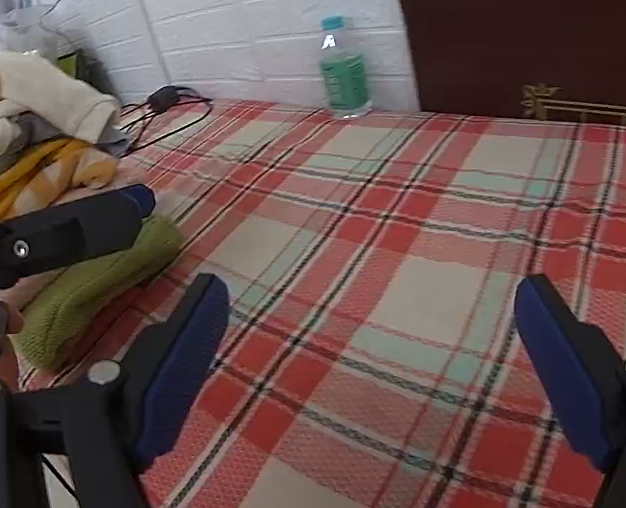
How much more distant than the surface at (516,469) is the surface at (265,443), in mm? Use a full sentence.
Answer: From the camera, the surface at (265,443) is more distant than the surface at (516,469) by 74 mm.
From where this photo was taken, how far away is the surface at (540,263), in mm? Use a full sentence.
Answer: Seen from the camera, the surface at (540,263) lies at a depth of 319 mm.
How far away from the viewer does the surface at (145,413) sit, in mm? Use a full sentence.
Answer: The surface at (145,413) appears at a camera distance of 73 mm.
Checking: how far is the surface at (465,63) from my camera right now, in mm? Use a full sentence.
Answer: Looking through the camera, the surface at (465,63) is about 500 mm away.
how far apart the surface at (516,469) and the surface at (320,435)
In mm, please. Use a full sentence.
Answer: Going straight from the surface at (516,469) to the surface at (320,435) covers 125 mm.
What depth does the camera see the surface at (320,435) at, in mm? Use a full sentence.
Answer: Measured from the camera, the surface at (320,435) is 282 mm away.
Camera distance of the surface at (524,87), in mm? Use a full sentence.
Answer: The surface at (524,87) appears at a camera distance of 471 mm.
